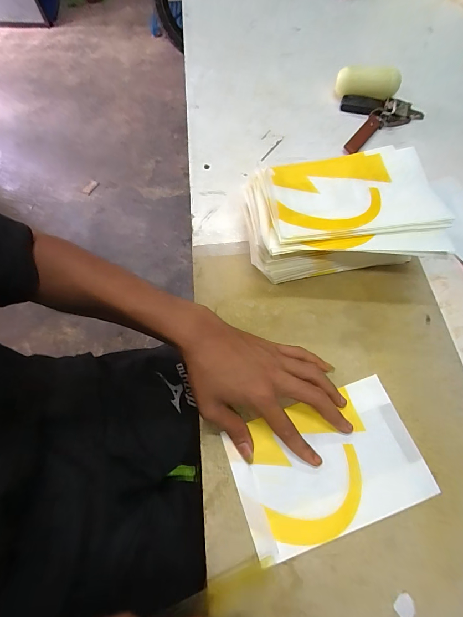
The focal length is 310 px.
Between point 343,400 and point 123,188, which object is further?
point 123,188

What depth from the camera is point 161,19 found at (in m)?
2.042

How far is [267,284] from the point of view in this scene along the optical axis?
14.87 inches

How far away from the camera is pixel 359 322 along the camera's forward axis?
1.153 ft

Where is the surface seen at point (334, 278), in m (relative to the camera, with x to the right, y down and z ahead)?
(0.125, -0.037, 0.375)

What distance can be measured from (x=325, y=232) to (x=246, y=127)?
32.2cm

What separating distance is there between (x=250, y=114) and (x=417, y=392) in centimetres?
49.6

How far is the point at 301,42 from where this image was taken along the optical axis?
1.972 ft

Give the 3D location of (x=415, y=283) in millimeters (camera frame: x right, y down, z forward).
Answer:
(218, -30, 367)

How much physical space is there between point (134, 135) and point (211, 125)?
1307 millimetres

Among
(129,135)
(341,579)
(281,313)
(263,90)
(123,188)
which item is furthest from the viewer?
(129,135)

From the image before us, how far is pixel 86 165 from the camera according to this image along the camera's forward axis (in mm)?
1614

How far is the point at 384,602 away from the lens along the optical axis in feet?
0.825

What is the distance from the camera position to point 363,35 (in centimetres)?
61.0

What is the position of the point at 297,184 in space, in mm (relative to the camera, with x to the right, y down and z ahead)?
(74, -139, 347)

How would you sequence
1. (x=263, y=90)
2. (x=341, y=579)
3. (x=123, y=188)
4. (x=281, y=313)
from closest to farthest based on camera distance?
(x=341, y=579) → (x=281, y=313) → (x=263, y=90) → (x=123, y=188)

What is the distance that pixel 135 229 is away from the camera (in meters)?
1.344

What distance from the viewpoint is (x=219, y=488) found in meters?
0.290

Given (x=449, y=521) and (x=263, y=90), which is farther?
(x=263, y=90)

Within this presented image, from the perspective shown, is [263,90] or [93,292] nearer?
[93,292]

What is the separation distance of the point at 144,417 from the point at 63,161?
5.775ft

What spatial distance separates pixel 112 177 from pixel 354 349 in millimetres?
1546

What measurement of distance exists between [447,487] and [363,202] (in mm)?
283
